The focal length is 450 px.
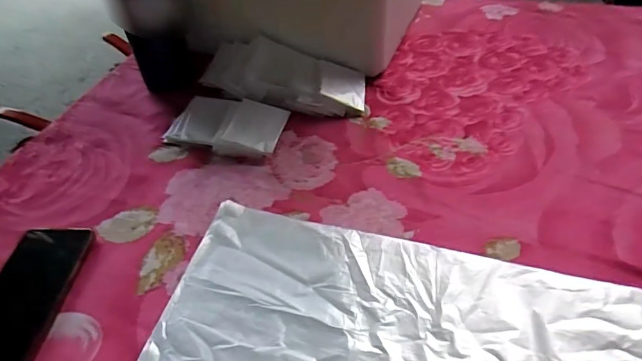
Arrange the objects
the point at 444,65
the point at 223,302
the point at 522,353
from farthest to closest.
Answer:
1. the point at 444,65
2. the point at 223,302
3. the point at 522,353

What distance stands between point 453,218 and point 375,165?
10.7cm

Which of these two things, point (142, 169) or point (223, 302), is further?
point (142, 169)

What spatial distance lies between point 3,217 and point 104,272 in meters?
0.161

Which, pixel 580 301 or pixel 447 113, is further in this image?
pixel 447 113

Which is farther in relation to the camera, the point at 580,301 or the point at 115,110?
the point at 115,110

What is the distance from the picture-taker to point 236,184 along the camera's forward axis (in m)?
0.494

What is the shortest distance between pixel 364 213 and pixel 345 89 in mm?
191

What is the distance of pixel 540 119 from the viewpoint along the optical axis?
0.552 m

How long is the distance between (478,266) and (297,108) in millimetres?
300

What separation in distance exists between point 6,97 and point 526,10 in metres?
1.839

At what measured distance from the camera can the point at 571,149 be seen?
514 mm

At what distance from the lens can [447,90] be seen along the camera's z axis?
608mm

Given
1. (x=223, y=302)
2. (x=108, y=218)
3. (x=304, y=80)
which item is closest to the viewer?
(x=223, y=302)

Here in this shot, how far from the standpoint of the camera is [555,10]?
740 millimetres

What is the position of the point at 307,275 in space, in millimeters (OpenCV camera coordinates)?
(-12, 87, 406)

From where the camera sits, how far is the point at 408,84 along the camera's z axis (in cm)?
61.7

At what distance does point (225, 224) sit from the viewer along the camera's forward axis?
450mm

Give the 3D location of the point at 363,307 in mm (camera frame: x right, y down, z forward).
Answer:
(36, 109, 382)

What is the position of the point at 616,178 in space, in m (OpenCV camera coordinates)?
(0.318, -0.002, 0.481)

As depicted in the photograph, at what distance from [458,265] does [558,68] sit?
385 millimetres

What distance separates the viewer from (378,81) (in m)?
0.624

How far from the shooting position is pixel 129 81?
0.689m
